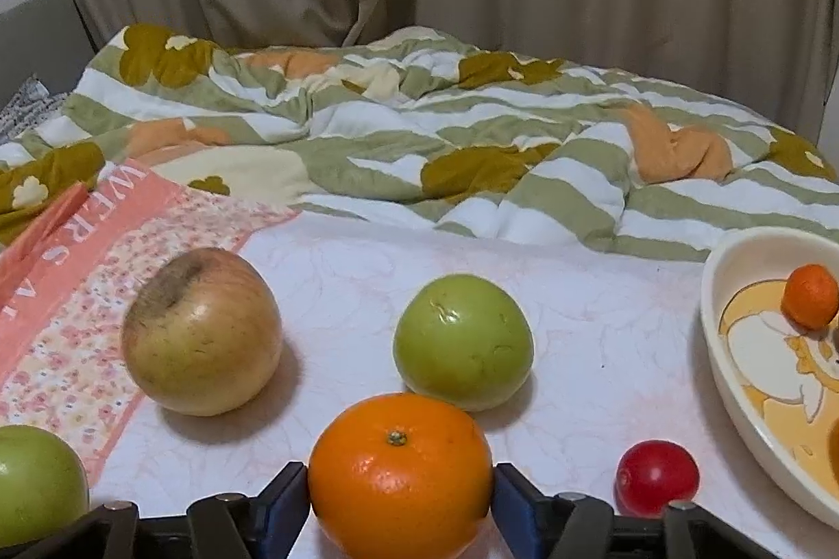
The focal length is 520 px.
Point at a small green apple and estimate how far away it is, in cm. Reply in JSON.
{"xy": [463, 342], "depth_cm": 18.6}
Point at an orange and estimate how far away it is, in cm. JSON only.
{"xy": [402, 466], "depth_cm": 12.4}
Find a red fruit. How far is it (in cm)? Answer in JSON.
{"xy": [657, 473], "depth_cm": 16.5}
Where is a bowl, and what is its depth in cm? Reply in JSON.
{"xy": [783, 379], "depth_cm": 20.2}
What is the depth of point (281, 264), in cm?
28.8
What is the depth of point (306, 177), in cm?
66.9
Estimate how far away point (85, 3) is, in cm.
106.9
